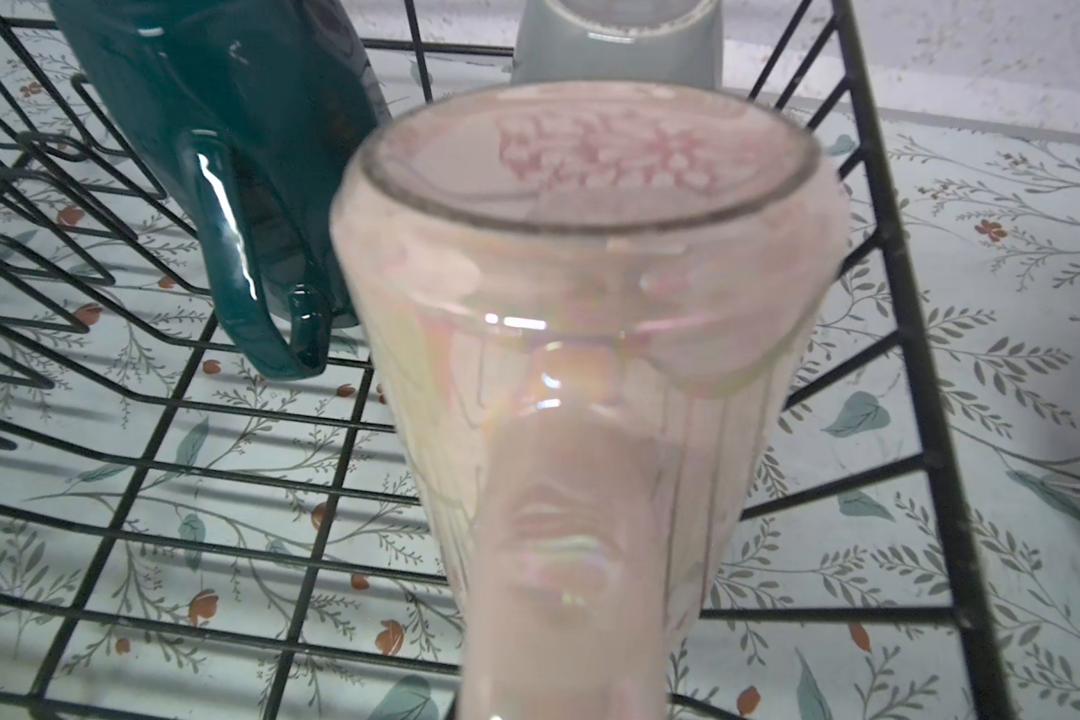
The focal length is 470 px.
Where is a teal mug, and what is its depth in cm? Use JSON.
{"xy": [228, 69], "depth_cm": 12.9}
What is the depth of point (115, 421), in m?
0.220
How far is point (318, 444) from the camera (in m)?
0.214
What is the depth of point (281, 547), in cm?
19.6
